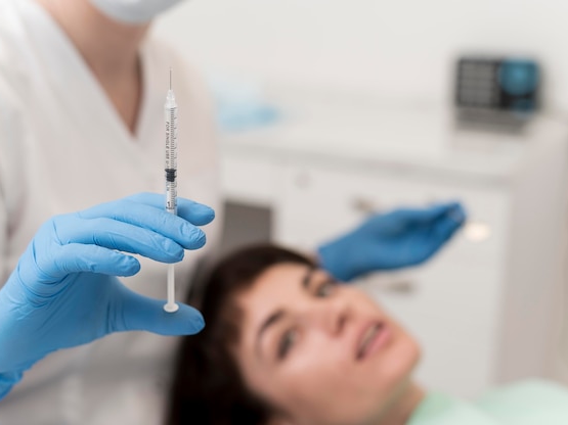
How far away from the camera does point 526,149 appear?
5.04 feet

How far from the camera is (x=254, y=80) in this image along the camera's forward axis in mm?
2071

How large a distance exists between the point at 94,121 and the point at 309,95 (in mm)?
1154

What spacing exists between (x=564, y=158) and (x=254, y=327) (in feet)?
2.33

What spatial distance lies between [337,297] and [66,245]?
21.6 inches

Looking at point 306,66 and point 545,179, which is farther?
point 306,66

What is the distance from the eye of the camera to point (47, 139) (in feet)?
2.95

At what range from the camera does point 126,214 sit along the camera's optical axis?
649 millimetres

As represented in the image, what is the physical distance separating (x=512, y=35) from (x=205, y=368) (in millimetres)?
1057

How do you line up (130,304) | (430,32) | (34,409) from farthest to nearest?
(430,32) > (34,409) > (130,304)

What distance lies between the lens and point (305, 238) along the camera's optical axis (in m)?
1.67

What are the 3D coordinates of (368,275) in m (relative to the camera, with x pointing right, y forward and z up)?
(0.14, 1.31, -0.10)

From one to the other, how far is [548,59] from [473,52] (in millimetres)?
191

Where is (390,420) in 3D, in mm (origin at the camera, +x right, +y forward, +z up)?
(146, 1124, -287)

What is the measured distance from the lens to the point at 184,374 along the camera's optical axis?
114 centimetres

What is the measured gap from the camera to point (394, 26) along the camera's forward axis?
6.27 ft

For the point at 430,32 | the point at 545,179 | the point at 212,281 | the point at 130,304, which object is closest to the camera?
the point at 130,304

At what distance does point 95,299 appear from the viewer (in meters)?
0.77

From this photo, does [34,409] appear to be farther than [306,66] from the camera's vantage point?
No

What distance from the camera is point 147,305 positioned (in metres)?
0.76

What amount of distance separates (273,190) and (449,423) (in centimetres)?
72

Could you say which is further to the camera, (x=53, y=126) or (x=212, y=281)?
(x=212, y=281)

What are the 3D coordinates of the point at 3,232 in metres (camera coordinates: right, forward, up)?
(-0.29, 0.86, -0.02)
